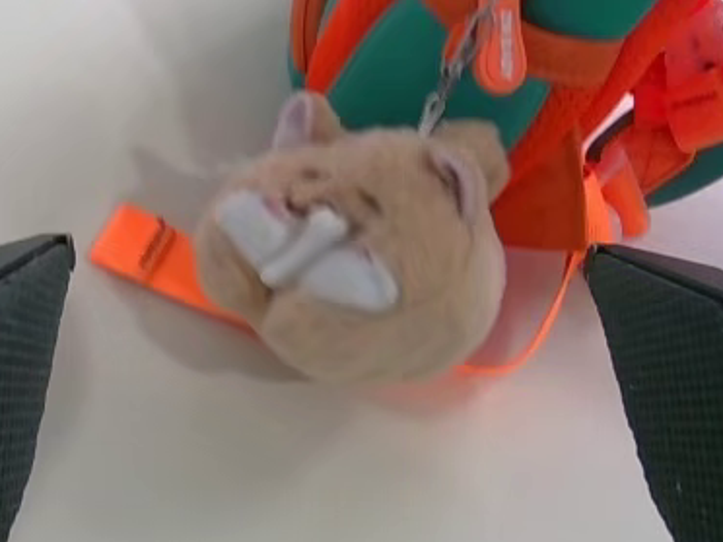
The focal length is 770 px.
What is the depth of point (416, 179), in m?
0.16
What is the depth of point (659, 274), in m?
0.09
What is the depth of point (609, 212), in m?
0.28
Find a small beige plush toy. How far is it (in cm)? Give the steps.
Location: (352, 243)
Opposite edges: (204, 218), (503, 268)
Size in the image = sqrt((503 - 204)^2 + (268 - 218)^2) = 303 px
Physical size: about 6.6 cm
Depth = focal length * physical size / size in the image = 770 * 6.6 / 303 = 16.8 cm
